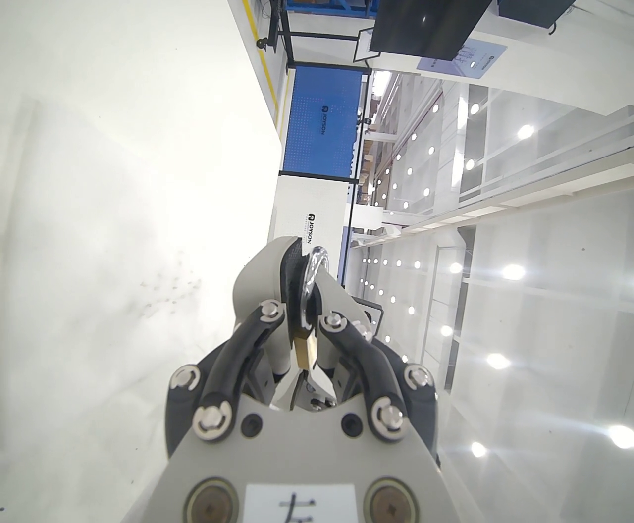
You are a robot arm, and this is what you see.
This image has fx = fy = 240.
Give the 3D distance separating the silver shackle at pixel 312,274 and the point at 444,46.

9.4 ft

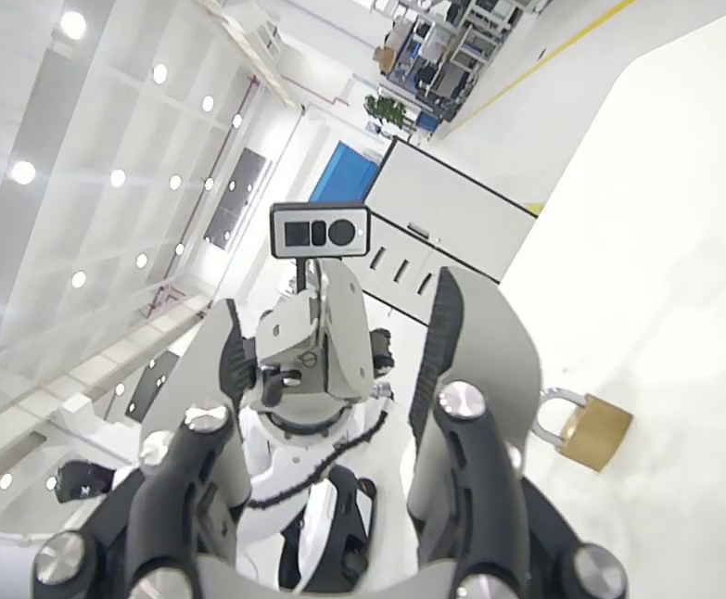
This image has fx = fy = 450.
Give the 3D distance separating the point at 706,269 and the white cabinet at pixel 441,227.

6.7 ft

